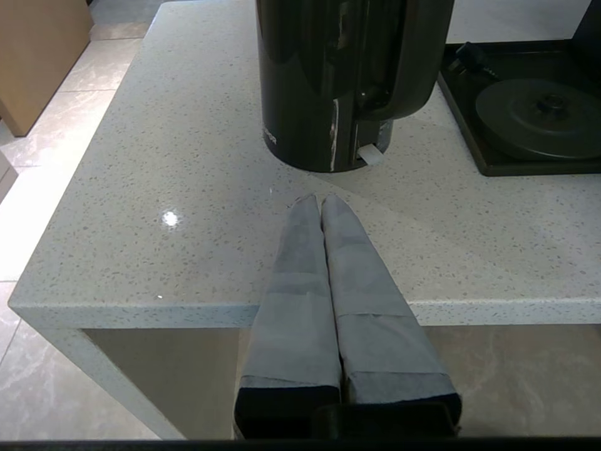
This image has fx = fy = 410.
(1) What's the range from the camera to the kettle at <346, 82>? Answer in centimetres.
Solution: 32.2 cm from the camera.
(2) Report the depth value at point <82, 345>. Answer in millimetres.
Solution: Approximately 373 mm.
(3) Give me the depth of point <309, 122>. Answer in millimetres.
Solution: Around 363 mm.
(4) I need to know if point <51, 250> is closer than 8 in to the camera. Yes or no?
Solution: no
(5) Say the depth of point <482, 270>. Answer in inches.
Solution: Close to 13.1 in.
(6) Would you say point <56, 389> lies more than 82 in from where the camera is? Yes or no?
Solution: no
